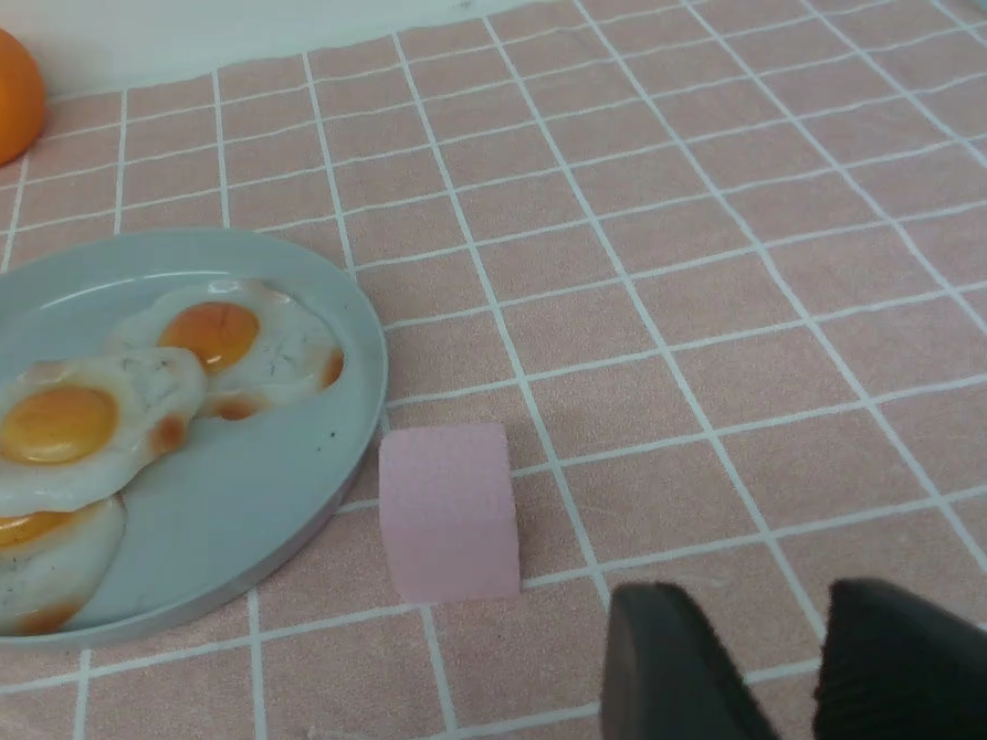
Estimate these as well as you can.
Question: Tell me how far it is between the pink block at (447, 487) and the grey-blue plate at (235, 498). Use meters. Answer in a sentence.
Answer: The straight-line distance between the pink block at (447, 487) and the grey-blue plate at (235, 498) is 0.083 meters.

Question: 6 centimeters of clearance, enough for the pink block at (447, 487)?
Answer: Yes

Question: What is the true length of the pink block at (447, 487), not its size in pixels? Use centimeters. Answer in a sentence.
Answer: Tip to tip, the pink block at (447, 487) measures about 4.7 centimeters.

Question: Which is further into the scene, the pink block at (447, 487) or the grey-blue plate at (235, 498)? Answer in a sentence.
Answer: Seen from the camera, of the pink block at (447, 487) and the grey-blue plate at (235, 498) the further one is the grey-blue plate.

